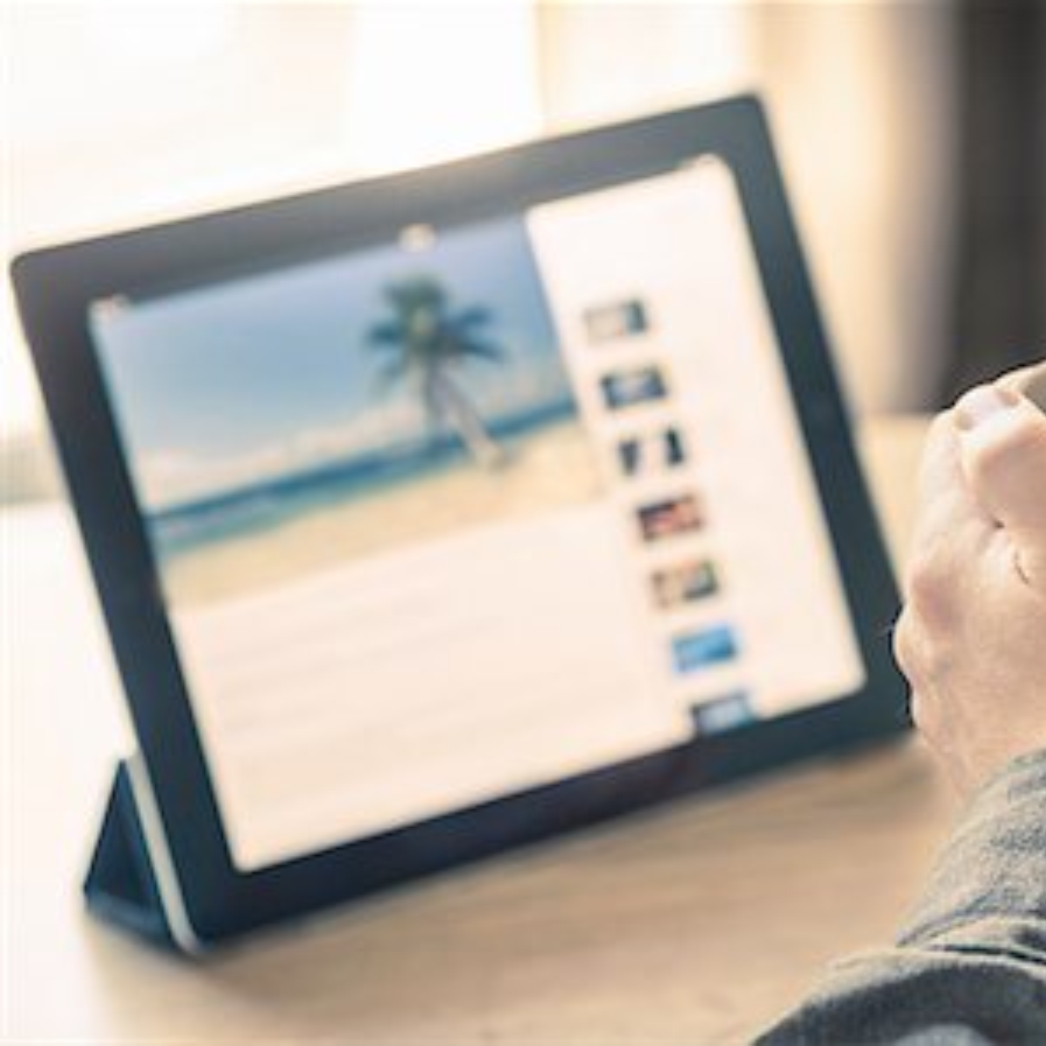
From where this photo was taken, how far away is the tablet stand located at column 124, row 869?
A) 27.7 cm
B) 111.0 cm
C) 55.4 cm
B
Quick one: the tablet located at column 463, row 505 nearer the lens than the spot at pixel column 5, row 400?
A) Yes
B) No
A
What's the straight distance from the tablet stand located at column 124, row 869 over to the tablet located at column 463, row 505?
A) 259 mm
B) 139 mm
B
